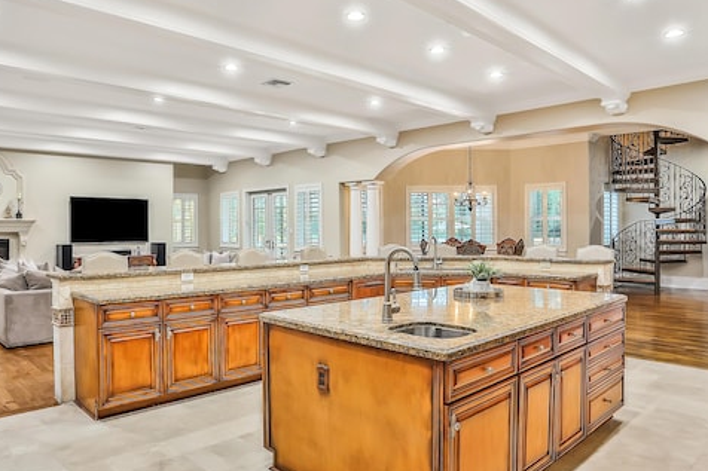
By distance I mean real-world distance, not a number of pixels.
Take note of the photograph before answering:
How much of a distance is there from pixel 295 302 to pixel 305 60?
2366 millimetres

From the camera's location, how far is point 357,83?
587cm

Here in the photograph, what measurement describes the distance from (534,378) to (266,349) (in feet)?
4.68

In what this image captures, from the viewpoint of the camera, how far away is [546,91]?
6926mm

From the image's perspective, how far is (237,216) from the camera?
41.2ft

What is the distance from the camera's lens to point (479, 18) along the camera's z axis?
13.5 feet

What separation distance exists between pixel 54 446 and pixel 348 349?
2.12 m

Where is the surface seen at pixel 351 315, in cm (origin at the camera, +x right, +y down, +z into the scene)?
(-2, 44, 298)

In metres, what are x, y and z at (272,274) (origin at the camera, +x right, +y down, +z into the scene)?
(-0.82, 0.39, 5.38)

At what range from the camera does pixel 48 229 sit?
1059 cm

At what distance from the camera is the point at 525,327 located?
2.76 meters

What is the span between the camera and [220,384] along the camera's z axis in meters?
4.40

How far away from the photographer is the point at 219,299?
4363 mm

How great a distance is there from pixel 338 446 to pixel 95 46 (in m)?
4.33

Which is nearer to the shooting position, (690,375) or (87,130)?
(690,375)

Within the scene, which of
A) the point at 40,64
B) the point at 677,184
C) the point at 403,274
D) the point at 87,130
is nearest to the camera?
the point at 40,64

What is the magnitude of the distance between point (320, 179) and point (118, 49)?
18.3 feet

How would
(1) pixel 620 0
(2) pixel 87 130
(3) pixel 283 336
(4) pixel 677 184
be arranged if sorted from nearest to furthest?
(3) pixel 283 336, (1) pixel 620 0, (2) pixel 87 130, (4) pixel 677 184

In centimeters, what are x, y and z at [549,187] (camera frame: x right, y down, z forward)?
(436, -108, 1251)

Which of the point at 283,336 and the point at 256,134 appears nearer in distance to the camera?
the point at 283,336

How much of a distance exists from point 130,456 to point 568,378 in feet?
8.58

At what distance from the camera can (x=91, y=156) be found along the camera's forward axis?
11214 mm

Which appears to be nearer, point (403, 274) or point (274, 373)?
point (274, 373)
